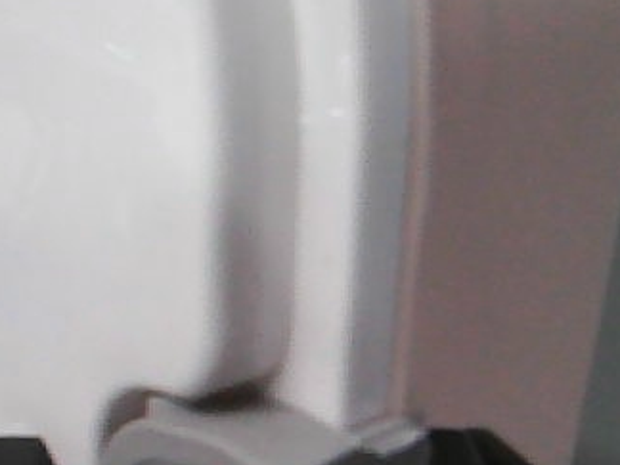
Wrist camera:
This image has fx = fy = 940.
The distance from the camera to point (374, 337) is 9.0 cm.
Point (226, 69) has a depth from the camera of 7.9 cm.
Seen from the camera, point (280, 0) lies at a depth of 7.9 cm.
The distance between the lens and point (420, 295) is 9.2 cm.
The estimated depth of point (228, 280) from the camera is 8.6 cm.
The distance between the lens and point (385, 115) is 8.2 cm.
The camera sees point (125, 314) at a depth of 9.4 cm.
